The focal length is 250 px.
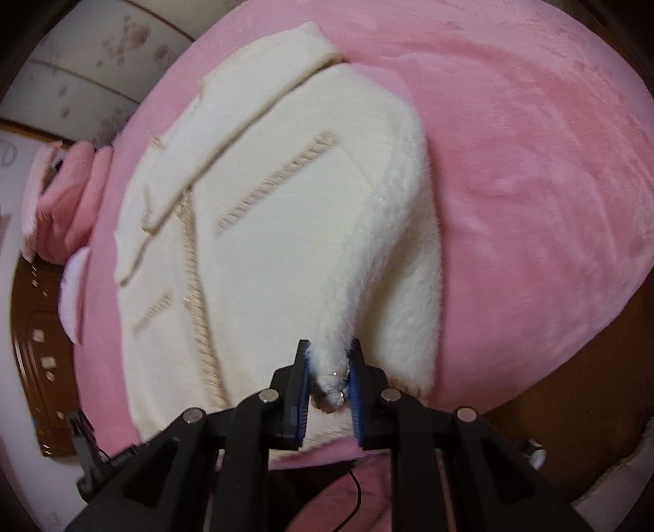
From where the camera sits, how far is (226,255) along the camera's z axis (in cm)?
22.8

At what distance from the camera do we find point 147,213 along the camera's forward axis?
0.347m

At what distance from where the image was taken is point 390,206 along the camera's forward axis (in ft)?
0.387

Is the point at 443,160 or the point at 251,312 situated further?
the point at 251,312

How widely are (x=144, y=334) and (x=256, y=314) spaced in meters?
0.257

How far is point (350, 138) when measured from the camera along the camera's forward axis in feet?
0.604

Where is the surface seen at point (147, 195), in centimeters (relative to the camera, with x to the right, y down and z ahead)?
(-33.9, -16.3, 36.3)

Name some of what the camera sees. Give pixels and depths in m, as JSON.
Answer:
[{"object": "pink bed", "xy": [531, 171], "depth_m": 0.127}]

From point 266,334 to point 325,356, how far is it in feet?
0.339

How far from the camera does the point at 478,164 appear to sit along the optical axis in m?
0.143

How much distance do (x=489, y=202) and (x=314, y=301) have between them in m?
0.143

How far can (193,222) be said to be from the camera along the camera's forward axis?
0.888 feet

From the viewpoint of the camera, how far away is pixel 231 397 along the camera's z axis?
21.0cm

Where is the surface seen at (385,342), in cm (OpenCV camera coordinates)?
(2.9, 3.0, 12.4)

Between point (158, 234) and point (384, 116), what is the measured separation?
13.57 inches

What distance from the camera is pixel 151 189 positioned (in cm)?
35.8

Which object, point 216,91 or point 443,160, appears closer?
point 443,160

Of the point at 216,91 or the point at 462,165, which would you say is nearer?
the point at 462,165
